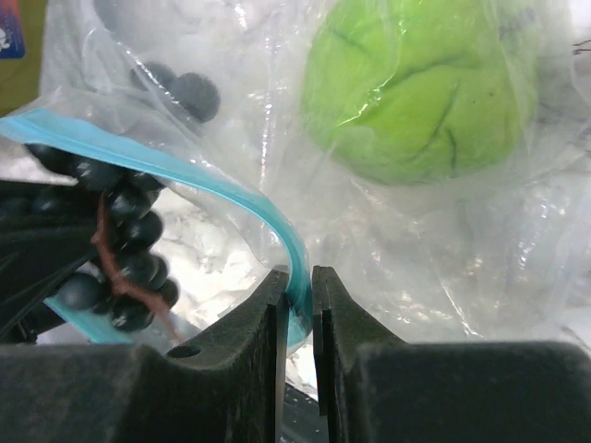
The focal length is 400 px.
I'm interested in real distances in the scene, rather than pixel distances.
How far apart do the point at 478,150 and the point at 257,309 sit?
0.093 m

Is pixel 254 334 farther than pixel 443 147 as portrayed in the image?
No

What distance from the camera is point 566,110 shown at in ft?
0.412

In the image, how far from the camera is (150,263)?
0.182 meters

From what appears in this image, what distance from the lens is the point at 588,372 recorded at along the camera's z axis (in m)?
0.031

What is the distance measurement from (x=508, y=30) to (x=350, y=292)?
0.140m

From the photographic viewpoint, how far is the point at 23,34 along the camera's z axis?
0.242 metres

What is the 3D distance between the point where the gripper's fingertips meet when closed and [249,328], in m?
0.062

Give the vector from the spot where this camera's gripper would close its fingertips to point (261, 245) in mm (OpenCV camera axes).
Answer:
(-24, -4, 107)

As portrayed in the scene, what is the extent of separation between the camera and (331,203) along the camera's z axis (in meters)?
0.209

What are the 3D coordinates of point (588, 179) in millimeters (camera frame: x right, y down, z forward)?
(98, -14, 127)

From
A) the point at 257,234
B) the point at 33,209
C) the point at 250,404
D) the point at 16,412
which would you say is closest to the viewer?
the point at 16,412

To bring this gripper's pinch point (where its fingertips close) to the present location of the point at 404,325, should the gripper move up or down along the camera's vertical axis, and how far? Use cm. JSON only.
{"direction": "down", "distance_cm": 3.3}

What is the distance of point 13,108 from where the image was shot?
0.258 metres

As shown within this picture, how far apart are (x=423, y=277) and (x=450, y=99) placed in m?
0.086

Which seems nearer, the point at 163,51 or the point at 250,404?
the point at 250,404

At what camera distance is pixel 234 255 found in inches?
11.04

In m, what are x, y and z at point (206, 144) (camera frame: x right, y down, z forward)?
(-0.056, -0.049, 0.258)

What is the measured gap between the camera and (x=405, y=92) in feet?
0.443

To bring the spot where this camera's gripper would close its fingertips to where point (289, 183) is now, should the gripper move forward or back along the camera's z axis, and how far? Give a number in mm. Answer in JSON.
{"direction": "forward", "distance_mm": 76}

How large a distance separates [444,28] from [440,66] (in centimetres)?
1.2

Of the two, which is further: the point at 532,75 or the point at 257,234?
the point at 257,234

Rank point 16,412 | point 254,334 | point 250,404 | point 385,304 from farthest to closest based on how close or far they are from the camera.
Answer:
point 385,304, point 254,334, point 250,404, point 16,412

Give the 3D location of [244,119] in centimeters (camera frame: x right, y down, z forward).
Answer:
(-2.9, -5.9, 23.4)

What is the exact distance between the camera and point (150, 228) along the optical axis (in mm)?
183

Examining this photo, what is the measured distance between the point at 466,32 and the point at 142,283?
159 mm

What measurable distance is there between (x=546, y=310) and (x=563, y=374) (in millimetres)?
142
